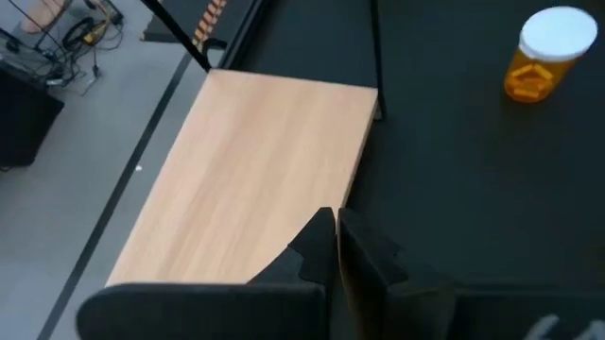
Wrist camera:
For this image, determine the depth of the spot at pixel (460, 103). A rough figure will do. Answer in a sentence.
It's about 297 mm away.
How far does the camera sit from the spot at pixel (453, 39)? A rough figure will do. Answer in a sentence.
Its depth is about 325 mm.
Which would the camera see as farther away: the spot at pixel (371, 56) or the spot at pixel (114, 253)? Answer in a sentence.
The spot at pixel (114, 253), it's more distant.
